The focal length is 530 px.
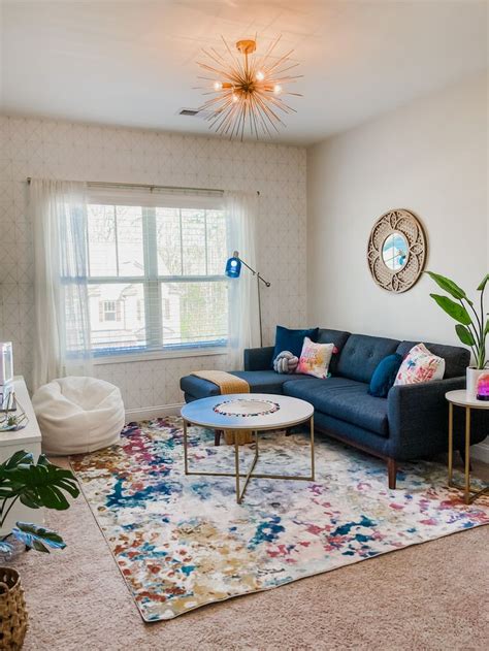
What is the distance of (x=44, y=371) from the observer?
453 cm

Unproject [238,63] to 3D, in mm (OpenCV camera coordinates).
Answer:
(-37, -1698, 3416)

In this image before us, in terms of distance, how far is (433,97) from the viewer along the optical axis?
407 centimetres

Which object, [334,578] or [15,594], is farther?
[334,578]

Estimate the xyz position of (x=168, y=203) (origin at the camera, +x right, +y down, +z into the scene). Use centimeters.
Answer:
(-73, -117, 505)

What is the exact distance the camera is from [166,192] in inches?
198

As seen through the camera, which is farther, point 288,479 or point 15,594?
point 288,479

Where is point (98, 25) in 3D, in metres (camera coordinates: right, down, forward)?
(-0.79, -1.63, 2.86)

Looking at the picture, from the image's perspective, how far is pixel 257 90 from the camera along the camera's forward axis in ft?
10.5

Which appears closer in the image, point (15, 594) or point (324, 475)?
point (15, 594)

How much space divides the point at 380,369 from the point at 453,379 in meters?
0.56

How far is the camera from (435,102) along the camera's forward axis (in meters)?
4.05

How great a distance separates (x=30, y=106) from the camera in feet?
13.7

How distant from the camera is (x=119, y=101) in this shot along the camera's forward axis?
4.07 meters

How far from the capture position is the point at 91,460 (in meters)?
3.93

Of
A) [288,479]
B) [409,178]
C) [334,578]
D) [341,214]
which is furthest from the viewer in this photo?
[341,214]

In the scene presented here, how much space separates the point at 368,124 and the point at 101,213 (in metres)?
2.56

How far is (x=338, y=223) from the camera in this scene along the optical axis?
17.3 feet

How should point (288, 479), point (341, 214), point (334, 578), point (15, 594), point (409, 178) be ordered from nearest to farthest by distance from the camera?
point (15, 594), point (334, 578), point (288, 479), point (409, 178), point (341, 214)

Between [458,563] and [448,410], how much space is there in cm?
116

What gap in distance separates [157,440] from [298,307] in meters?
2.26

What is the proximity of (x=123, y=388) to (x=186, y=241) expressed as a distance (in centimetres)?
154

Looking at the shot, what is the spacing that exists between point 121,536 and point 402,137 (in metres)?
3.70
